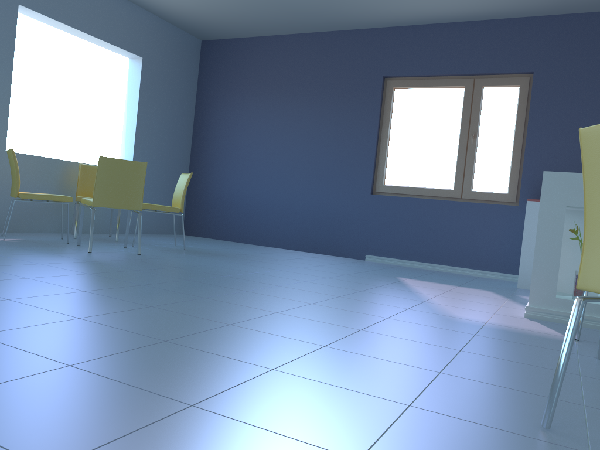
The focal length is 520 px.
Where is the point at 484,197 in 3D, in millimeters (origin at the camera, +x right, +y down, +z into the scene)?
(1807, -266, 5080)

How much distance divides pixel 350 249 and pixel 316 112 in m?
1.60

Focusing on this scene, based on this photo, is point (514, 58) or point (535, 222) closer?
point (535, 222)

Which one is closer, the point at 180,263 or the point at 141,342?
the point at 141,342

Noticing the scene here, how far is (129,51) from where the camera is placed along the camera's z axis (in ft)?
18.4

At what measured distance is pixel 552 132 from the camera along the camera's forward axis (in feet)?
15.7

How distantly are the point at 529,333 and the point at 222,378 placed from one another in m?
1.64

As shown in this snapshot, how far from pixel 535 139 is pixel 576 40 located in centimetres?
95

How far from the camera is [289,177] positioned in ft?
19.8

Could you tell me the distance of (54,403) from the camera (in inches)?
42.1

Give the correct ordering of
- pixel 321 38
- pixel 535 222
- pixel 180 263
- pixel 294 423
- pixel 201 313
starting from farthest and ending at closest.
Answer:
pixel 321 38 > pixel 535 222 > pixel 180 263 > pixel 201 313 > pixel 294 423

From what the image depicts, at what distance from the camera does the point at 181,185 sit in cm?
482

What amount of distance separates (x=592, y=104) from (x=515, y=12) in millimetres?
1105

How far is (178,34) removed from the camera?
6.26 metres

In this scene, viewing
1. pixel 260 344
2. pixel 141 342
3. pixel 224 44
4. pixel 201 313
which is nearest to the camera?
pixel 141 342

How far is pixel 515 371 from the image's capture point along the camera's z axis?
1.69 meters

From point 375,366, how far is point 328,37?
16.3ft

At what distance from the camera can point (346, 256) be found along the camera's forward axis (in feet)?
18.6

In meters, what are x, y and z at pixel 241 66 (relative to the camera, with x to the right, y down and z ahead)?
(-0.71, -1.94, 6.36)

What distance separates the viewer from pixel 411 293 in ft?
10.8

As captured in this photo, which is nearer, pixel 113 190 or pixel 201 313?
pixel 201 313

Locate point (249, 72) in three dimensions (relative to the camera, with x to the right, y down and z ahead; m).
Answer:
(-0.62, -1.85, 6.31)

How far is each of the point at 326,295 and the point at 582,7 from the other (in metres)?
3.72
